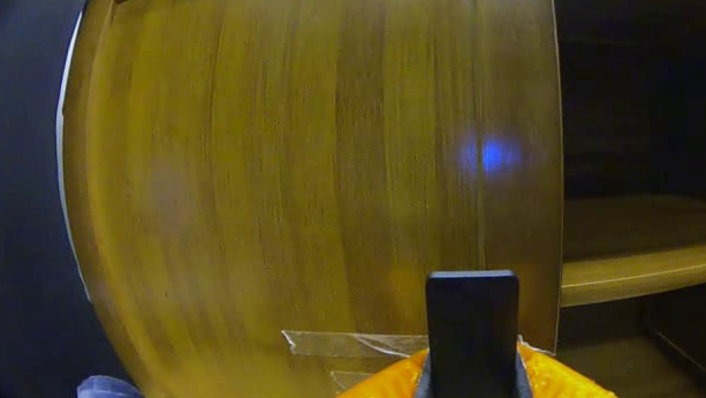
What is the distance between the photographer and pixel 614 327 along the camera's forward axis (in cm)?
43.7

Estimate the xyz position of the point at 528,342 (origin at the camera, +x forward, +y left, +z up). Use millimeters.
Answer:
(127, -66, -68)

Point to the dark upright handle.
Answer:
(470,344)

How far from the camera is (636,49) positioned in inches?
13.91

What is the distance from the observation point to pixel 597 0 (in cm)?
21.9

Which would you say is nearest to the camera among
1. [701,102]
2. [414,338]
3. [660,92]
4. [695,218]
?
[414,338]

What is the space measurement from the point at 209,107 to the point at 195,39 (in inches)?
1.53

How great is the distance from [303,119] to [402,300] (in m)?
0.09

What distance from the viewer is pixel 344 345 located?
0.15 metres

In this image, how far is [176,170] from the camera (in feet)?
0.51

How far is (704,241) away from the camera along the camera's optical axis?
0.14 metres

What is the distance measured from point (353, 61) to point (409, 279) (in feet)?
0.32

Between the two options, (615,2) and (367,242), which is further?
(615,2)

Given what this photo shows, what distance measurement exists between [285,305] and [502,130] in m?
0.12

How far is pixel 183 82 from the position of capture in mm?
150

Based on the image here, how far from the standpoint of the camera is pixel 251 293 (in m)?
0.16

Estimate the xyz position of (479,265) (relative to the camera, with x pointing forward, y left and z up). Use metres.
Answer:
(0.134, -0.048, -0.030)

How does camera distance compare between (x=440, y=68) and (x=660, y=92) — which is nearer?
(x=440, y=68)
